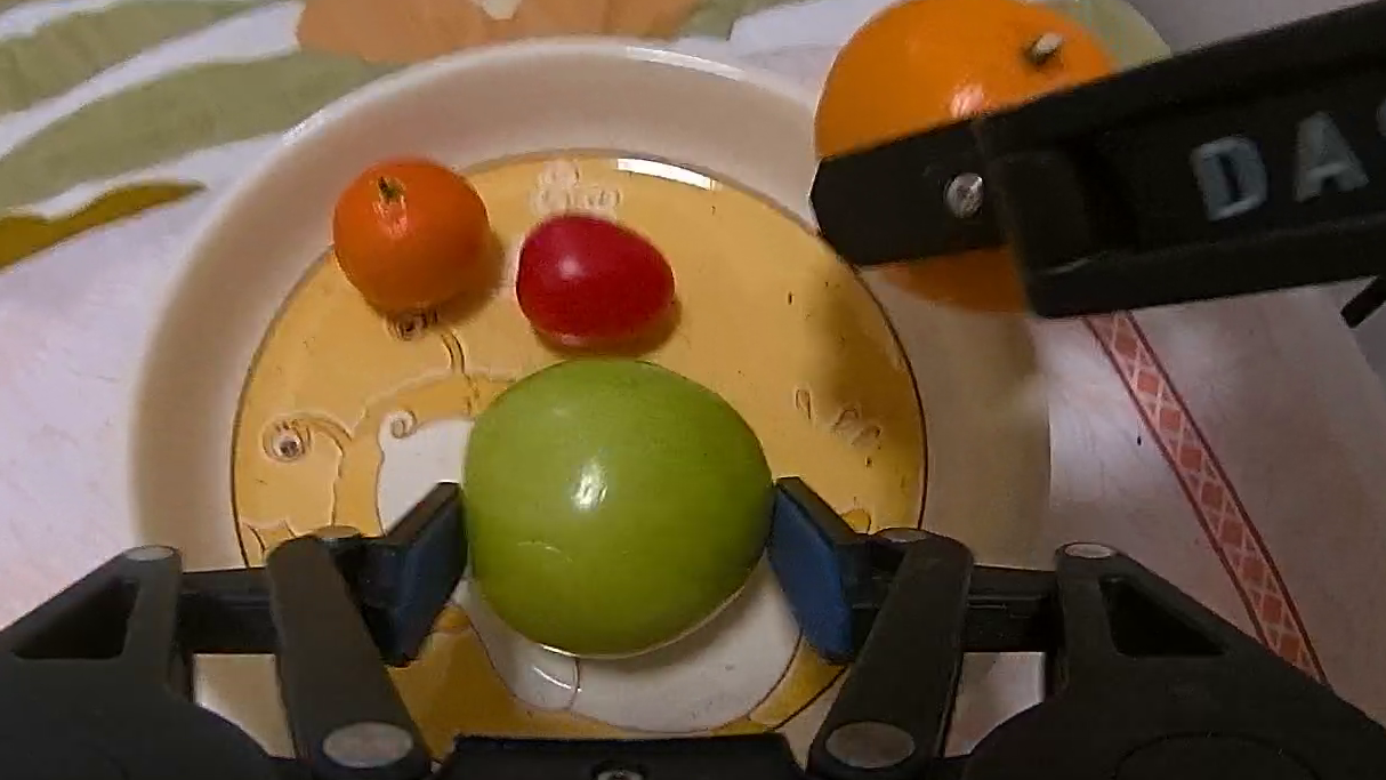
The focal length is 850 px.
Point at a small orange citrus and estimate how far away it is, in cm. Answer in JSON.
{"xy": [410, 235], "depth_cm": 19.6}
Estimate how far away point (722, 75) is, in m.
0.222
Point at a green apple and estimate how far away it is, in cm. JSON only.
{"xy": [619, 504], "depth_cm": 12.7}
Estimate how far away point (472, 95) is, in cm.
22.6
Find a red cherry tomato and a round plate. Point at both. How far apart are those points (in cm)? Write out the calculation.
Red cherry tomato: at (596, 279), depth ≈ 19.2 cm
Round plate: at (236, 247), depth ≈ 19.9 cm
Offset across the image ≈ 9.2 cm
Depth offset = 19.9 − 19.2 = 0.7 cm
Total distance = √(offset across the image² + depth offset²) = √(9.2² + 0.7²) = 9.2 cm
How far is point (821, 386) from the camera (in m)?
0.201
